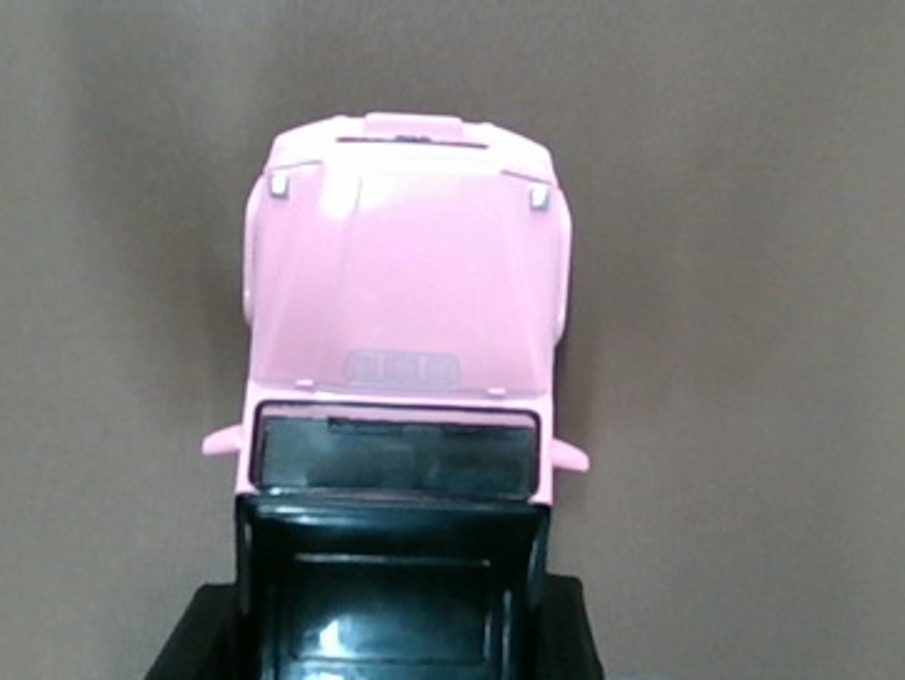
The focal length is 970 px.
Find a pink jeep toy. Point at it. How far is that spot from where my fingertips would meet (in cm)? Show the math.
Where the fingertips would meet: at (389, 632), depth: about 16.4 cm
Pink jeep toy: at (406, 243), depth: about 13.7 cm
Ahead = object depth - fingertip depth = 13.7 - 16.4 = -2.7 cm
Right of the fingertips: about 0.4 cm
Down from the fingertips: about -6.5 cm
Straight-line distance = sqrt(ahead^2 + right^2 + down^2) = sqrt((-2.7)^2 + 0.4^2 + (-6.5)^2) = 7.0 cm
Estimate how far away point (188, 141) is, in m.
0.17
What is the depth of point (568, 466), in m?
0.15
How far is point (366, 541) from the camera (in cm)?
12.9
